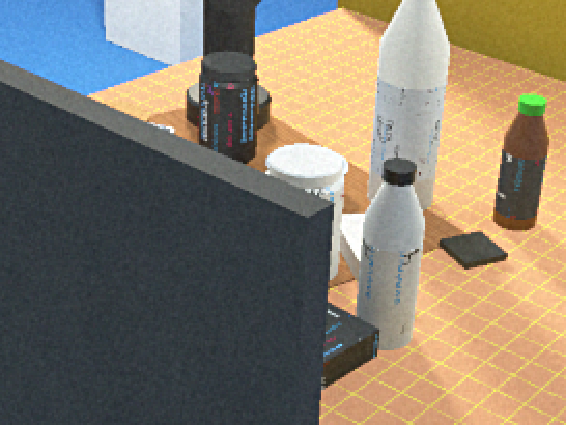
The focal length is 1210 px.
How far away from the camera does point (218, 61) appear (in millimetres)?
1407

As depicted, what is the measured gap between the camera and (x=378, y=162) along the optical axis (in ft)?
4.427

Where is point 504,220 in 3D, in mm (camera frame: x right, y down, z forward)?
(248, 9, 1340)

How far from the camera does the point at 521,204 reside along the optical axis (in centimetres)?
132.4

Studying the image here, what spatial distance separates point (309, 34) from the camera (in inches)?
73.10

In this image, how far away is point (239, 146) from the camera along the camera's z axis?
1427 mm

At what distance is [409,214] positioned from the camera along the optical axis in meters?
1.068

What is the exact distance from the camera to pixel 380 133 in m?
1.333

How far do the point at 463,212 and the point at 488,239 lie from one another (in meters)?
0.081

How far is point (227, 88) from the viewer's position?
54.70 inches

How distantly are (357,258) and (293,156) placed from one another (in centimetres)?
12.4

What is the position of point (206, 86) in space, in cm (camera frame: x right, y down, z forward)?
(-8.6, -14.3, 139.9)

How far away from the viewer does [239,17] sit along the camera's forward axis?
1472mm

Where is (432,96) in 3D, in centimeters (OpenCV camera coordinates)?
(16.0, -12.5, 130.0)
